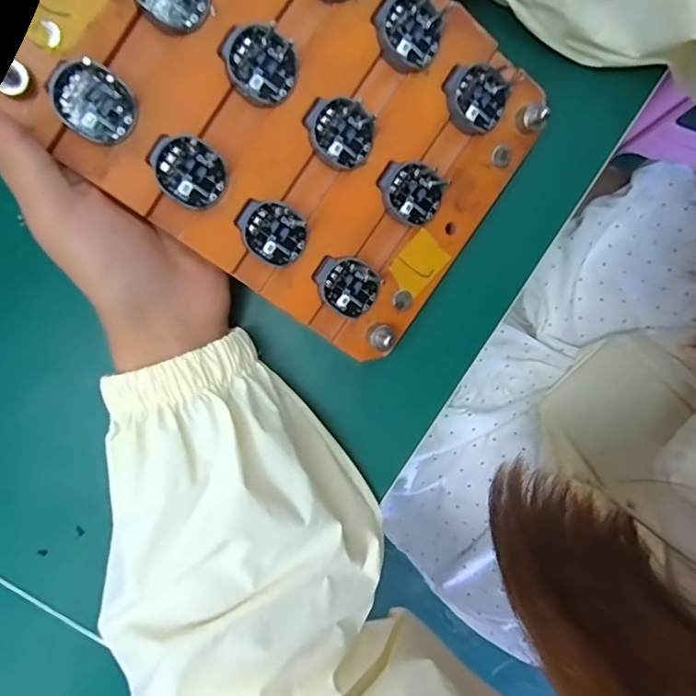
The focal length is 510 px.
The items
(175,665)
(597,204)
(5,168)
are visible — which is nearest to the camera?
(5,168)

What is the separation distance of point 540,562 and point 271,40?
8.61 inches

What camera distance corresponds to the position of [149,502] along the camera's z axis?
0.21m

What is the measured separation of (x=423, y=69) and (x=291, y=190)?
77 mm

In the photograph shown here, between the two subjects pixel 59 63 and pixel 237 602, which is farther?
pixel 237 602

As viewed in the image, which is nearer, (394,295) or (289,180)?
(289,180)

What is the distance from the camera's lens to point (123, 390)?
0.684ft

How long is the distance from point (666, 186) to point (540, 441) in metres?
0.21

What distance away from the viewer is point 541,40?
24.5cm

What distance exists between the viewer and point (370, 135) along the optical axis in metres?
0.22

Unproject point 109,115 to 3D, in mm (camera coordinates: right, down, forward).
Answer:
(-90, -88, 193)

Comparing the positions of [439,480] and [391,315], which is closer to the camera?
[391,315]

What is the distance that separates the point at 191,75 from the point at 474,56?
0.12 meters

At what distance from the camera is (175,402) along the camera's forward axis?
21.0 cm

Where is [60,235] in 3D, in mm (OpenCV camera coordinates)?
(-105, -41, 187)

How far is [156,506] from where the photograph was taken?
0.675 ft

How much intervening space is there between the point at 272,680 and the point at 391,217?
20.3 centimetres

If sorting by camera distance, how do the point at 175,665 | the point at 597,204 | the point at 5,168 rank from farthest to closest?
1. the point at 597,204
2. the point at 175,665
3. the point at 5,168

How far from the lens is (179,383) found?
0.691 ft

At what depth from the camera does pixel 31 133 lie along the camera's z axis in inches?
7.48

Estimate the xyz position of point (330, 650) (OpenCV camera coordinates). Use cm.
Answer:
(-0.8, 13.6, 23.0)

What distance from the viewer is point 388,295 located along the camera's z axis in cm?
23.9

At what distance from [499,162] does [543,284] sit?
0.20 metres
